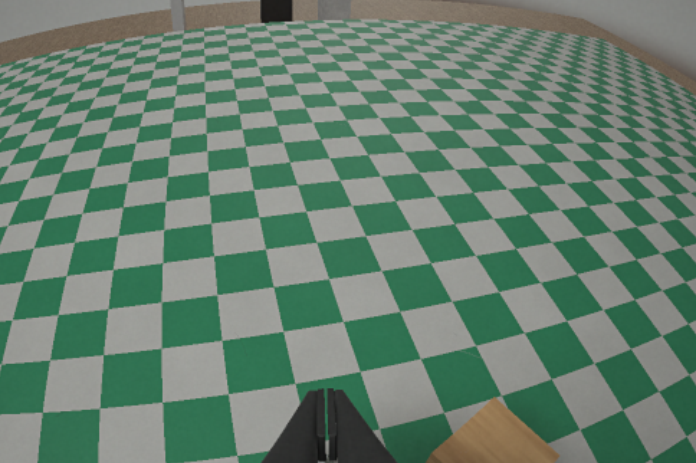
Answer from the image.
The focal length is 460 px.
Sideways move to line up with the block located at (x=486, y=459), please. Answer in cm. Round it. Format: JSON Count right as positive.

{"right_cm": 5}

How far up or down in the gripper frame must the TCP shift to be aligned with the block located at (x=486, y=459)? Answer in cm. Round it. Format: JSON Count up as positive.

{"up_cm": -2}

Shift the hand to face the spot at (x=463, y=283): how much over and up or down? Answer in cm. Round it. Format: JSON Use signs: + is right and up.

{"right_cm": 7, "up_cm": 1}

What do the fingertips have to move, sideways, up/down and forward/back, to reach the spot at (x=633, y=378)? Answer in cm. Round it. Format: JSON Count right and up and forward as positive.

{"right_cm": 15, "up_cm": -3, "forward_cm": 5}

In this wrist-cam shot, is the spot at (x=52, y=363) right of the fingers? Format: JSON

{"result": false}

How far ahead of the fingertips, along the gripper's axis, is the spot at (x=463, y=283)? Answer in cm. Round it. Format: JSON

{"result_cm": 10}

